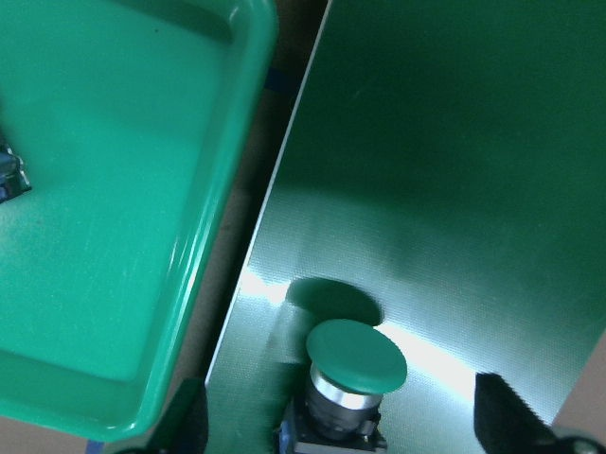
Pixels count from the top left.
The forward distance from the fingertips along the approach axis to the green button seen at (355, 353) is 0.8 cm.
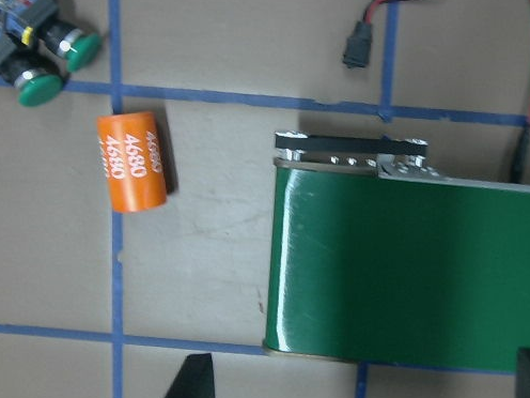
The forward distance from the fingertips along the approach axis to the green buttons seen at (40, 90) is 27.2 cm.
